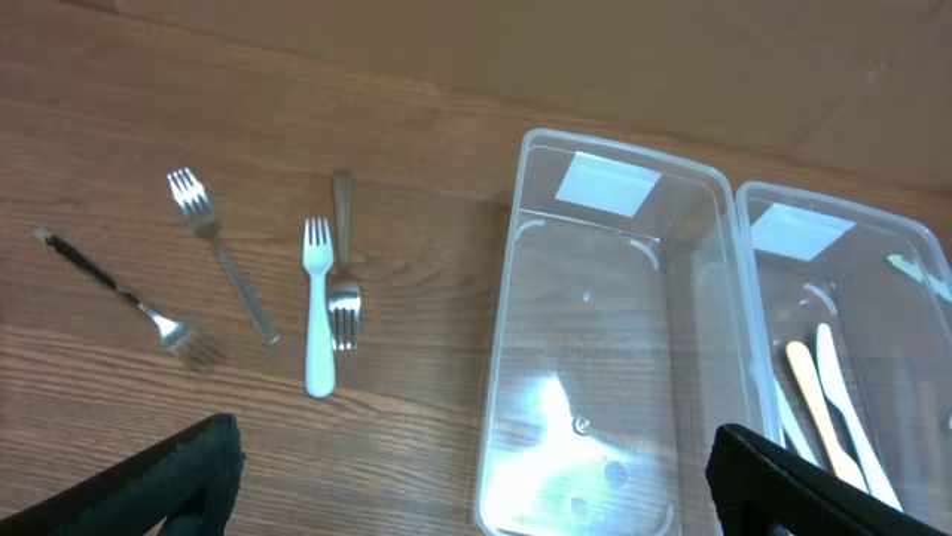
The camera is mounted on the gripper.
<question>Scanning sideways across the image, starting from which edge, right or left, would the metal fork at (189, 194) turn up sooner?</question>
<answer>Left</answer>
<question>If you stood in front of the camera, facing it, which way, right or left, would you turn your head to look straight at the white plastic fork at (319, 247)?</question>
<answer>Right</answer>
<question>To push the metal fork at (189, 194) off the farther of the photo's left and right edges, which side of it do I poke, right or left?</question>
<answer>Left</answer>
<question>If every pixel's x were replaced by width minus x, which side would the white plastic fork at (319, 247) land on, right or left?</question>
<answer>Right</answer>
